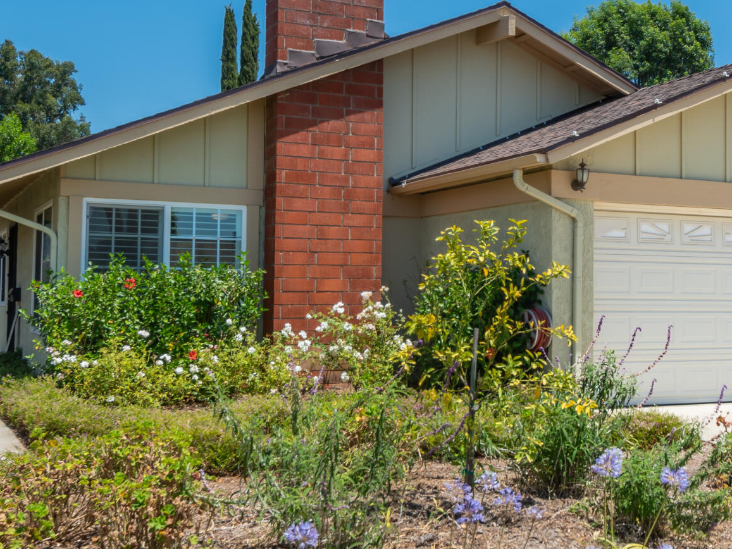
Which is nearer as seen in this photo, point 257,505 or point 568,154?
point 257,505

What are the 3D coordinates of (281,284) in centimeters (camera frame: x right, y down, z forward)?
(-90, 10, 1089)

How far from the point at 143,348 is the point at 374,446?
5.00m

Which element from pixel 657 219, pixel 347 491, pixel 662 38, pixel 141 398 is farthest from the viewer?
pixel 662 38

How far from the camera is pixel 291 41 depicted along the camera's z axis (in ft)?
40.5

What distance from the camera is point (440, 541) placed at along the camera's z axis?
16.0 ft

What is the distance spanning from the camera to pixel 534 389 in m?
6.45

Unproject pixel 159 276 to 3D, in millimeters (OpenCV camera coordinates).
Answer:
(-2085, 8, 10335)

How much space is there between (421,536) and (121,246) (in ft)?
22.4

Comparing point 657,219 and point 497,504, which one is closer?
point 497,504

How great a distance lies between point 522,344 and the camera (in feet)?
33.3

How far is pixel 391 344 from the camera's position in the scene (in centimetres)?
781

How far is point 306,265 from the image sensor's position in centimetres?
1102

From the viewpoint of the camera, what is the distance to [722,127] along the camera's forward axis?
10842mm

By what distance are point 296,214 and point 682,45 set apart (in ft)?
82.3

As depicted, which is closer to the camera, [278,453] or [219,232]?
[278,453]

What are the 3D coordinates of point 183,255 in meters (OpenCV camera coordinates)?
(-1.98, -0.22, 11.05)

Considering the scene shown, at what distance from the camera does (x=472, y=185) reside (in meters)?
11.1

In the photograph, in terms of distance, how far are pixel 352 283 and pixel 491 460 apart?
502 cm

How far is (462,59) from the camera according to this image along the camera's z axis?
12.2 metres

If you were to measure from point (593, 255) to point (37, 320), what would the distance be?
5832 millimetres

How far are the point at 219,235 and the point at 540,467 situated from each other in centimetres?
640

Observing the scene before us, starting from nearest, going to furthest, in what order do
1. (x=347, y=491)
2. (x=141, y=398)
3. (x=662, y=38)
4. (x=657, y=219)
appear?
(x=347, y=491) < (x=141, y=398) < (x=657, y=219) < (x=662, y=38)
